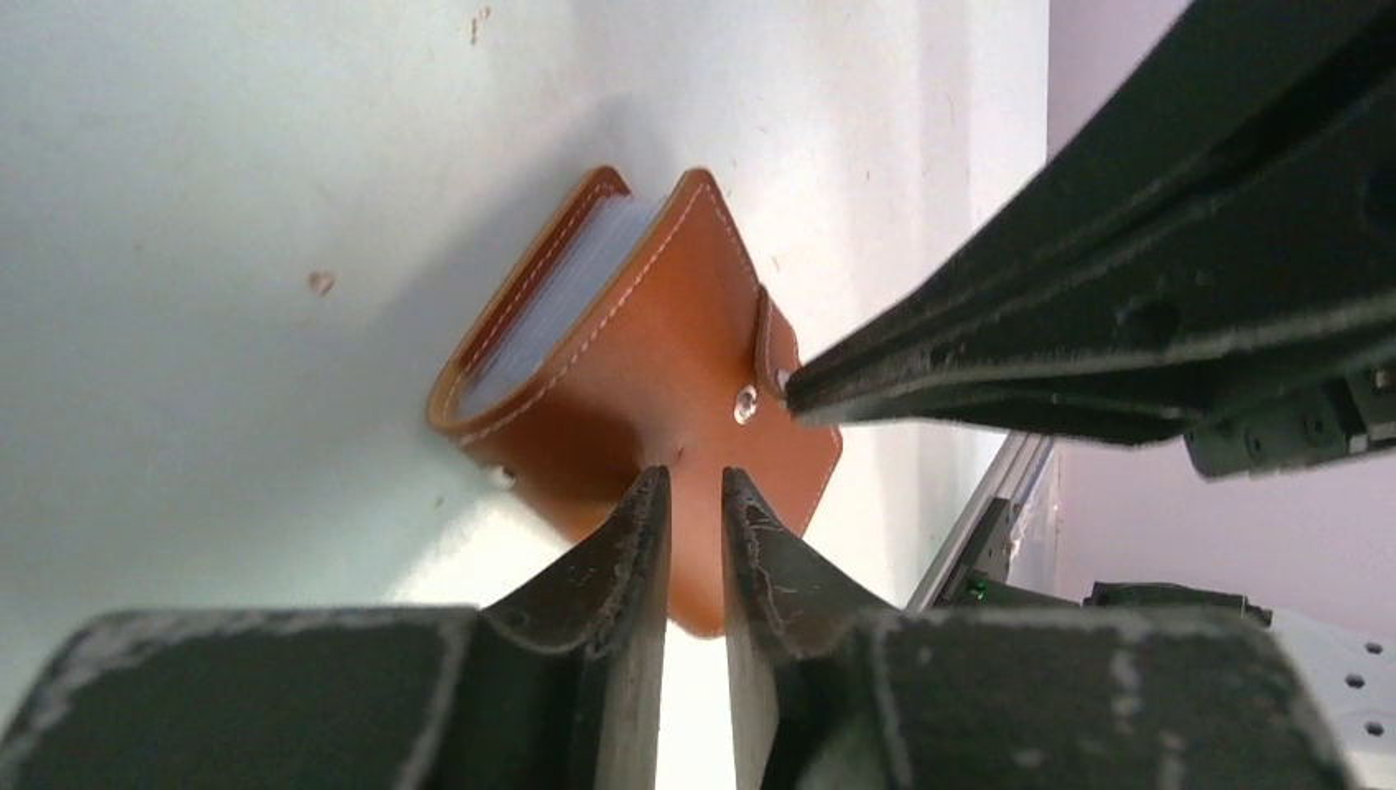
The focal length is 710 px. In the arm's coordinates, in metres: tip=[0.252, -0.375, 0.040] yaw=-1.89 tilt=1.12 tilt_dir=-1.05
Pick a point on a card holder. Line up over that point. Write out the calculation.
Card holder: at (618, 369)
Where the gripper would land: (581, 459)
Gap right in the image ≈ -0.016 m (measured parallel to the ground, though from here the point appears right of the landing spot)
Gap up in the image ≈ 0.024 m
Image right, in the arm's axes = (cos(yaw), sin(yaw)) = (cos(-1.89), sin(-1.89)) = (-0.314, -0.949)
Image up, in the arm's axes = (-sin(yaw), cos(yaw)) = (0.949, -0.314)
Move = gap right × image right + gap up × image up = -0.016 × (-0.314, -0.949) + 0.024 × (0.949, -0.314) = (0.028, 0.008) m
New position = tip + move = (0.252, -0.375) + (0.028, 0.008) = (0.280, -0.367) m
Distance to move = √(0.028² + 0.008²) = 0.029 m
Already lined up (within 0.02 m)? 0.029 ≥ 0.02, so no
